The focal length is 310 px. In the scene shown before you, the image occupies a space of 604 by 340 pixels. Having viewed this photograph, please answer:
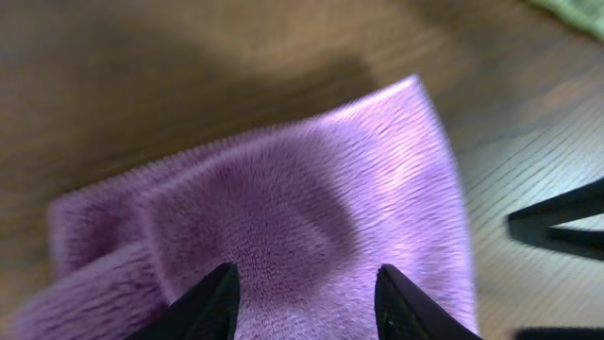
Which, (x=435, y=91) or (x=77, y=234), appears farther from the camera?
(x=435, y=91)

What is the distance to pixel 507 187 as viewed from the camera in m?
0.18

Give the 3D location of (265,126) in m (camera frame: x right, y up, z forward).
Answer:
(-0.018, 0.020, 0.140)

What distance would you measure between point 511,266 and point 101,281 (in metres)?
0.21

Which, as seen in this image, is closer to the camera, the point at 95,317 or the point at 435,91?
the point at 95,317

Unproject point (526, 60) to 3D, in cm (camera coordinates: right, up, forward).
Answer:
(14.8, 7.3, 20.3)

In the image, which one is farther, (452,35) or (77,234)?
(452,35)

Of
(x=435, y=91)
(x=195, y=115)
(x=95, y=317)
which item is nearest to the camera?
(x=95, y=317)

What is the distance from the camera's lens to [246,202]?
0.404 ft

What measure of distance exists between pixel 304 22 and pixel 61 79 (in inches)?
4.23

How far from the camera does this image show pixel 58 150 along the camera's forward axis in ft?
0.37

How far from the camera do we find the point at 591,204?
116 millimetres

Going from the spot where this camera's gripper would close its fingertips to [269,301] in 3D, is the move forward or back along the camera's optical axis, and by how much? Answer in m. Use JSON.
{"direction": "forward", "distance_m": 0.023}

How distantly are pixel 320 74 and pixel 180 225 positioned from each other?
0.10m

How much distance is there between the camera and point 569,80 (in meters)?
0.22

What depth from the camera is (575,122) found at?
0.21m

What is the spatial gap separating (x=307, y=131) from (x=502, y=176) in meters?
0.13

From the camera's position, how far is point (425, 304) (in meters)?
0.07

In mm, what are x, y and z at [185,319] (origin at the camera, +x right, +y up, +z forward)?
(-24, -30, 61)

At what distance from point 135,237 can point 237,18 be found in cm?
10.5

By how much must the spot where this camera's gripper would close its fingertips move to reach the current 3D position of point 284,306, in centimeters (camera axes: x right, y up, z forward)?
(-0.7, -1.9, 2.4)

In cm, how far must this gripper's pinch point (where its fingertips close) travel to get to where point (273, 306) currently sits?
3.2

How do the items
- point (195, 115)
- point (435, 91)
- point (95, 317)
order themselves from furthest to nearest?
1. point (435, 91)
2. point (195, 115)
3. point (95, 317)

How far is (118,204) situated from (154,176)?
1.7 cm

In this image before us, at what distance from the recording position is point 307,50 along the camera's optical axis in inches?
5.96

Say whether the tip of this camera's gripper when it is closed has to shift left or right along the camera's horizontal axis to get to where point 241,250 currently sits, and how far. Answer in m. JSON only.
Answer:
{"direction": "left", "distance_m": 0.024}

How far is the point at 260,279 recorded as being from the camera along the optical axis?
120 mm
